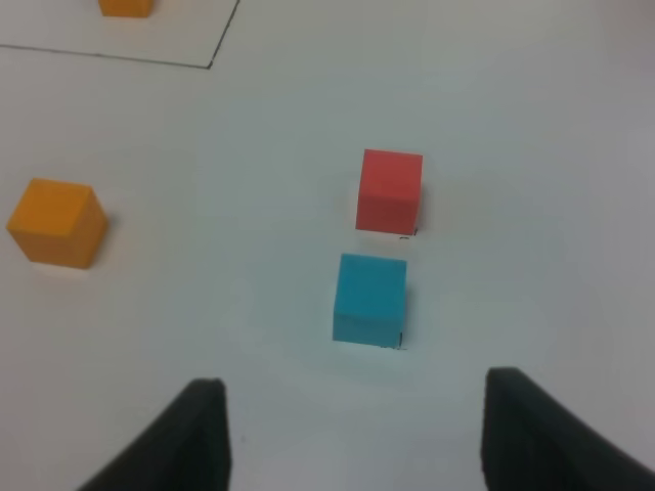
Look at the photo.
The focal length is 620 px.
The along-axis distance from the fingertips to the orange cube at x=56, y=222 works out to 27.3 cm.
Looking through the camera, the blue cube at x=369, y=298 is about 36.9 cm away.
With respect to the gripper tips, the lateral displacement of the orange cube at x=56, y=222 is 16.4 cm left.
